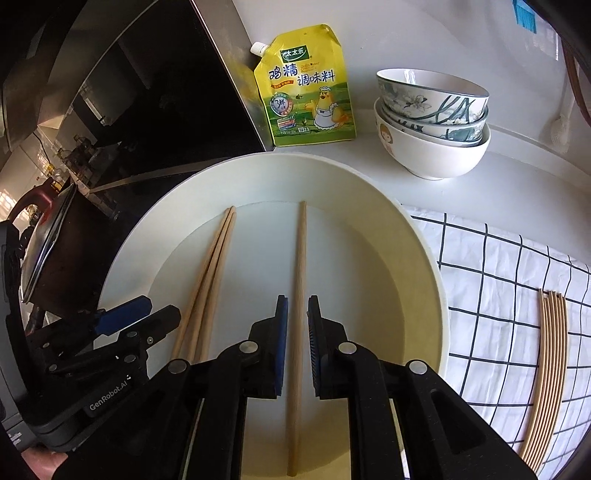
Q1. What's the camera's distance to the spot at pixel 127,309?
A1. ~14.2 centimetres.

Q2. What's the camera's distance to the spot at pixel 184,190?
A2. ~20.8 centimetres.

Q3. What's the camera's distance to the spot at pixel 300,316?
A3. ~17.0 centimetres.

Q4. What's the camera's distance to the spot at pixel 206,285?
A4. ~19.9 centimetres.

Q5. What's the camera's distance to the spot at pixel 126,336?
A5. ~9.8 centimetres.

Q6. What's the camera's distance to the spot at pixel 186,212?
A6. ~22.6 centimetres.

